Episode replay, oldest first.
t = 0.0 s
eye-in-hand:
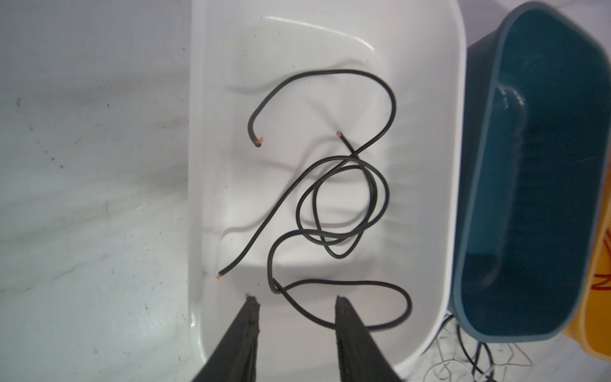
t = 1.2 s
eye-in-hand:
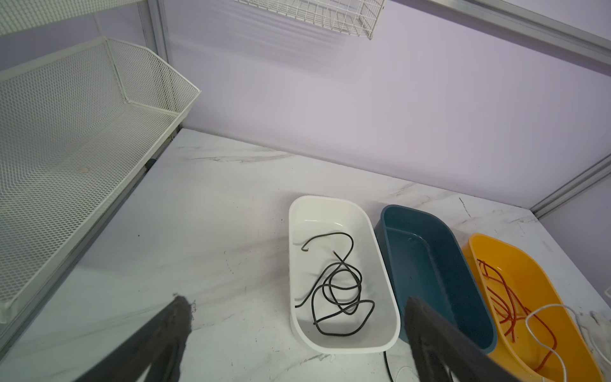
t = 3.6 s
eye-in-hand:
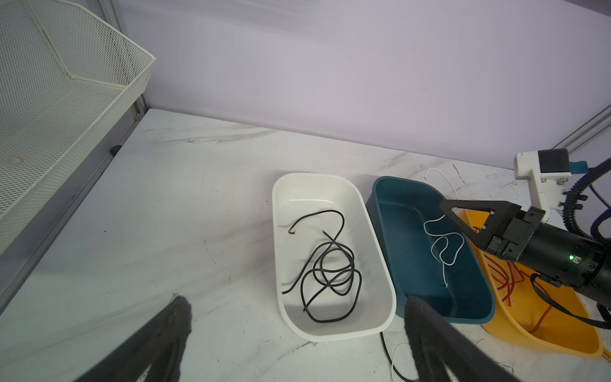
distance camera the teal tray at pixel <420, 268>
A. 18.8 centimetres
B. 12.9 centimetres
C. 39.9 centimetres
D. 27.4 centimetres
C

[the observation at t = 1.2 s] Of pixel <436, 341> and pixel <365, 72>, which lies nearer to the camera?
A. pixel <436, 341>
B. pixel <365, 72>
A

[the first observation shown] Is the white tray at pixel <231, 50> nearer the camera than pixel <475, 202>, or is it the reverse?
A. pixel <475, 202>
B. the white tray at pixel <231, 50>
B

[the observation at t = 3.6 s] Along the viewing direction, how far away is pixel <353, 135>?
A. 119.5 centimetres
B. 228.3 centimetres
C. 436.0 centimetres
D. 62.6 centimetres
D

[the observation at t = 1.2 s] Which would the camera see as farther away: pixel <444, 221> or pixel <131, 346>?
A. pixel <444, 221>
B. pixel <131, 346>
A

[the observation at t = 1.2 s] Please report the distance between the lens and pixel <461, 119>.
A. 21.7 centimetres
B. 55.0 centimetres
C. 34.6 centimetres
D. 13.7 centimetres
B

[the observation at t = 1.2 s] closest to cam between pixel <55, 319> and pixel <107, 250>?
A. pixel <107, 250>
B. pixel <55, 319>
B

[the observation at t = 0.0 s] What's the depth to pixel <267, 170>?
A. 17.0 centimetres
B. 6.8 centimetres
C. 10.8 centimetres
A

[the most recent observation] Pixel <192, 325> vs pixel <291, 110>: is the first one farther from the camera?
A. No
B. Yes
A

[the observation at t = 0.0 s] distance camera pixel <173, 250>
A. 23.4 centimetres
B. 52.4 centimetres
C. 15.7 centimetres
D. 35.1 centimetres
C

